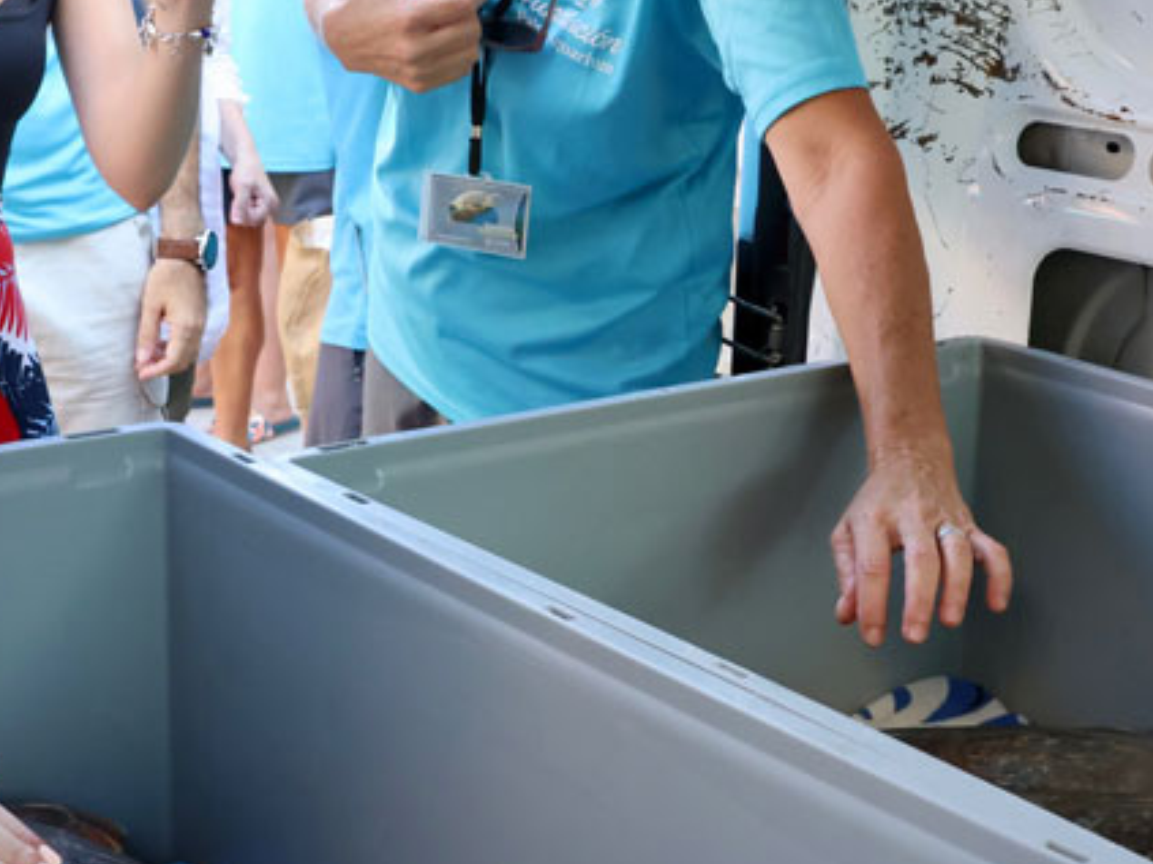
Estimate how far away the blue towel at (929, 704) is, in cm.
230.5
